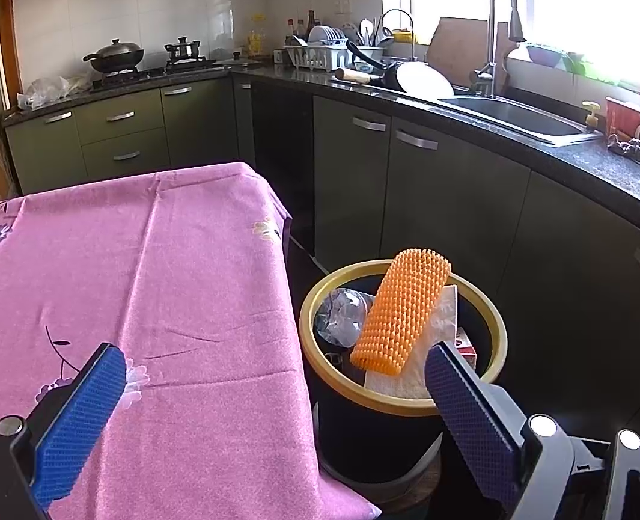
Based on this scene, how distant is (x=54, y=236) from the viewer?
0.439 m

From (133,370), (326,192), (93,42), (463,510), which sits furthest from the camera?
(93,42)

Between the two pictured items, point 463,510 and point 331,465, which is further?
point 463,510

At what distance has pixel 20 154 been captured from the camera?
138.8cm

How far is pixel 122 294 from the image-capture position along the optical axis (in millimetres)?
345

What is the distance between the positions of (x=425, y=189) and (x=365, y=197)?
0.878 ft

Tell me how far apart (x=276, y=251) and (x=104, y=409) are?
0.337m

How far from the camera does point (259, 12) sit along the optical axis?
2107mm

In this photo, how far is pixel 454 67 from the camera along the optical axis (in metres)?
1.155

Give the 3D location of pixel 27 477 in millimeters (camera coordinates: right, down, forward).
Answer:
(-60, 48, 50)

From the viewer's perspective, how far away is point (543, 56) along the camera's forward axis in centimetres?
90.5

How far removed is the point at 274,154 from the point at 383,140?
77.6 centimetres

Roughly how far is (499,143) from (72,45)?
235.1 centimetres

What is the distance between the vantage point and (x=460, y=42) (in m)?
1.133

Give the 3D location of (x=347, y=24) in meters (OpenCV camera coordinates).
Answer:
(0.178, -1.216, 1.652)

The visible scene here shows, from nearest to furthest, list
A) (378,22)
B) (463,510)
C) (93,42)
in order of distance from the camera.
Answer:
(463,510) → (378,22) → (93,42)

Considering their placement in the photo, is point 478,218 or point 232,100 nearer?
point 478,218

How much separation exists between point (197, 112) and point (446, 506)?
201.4 cm

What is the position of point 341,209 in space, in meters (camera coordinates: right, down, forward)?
(0.071, -0.168, 1.230)

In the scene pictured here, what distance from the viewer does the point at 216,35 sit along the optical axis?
80.62 inches

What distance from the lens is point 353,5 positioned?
5.109 feet

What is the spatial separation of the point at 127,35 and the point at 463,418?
2.514 m

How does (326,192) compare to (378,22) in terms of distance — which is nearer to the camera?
(326,192)
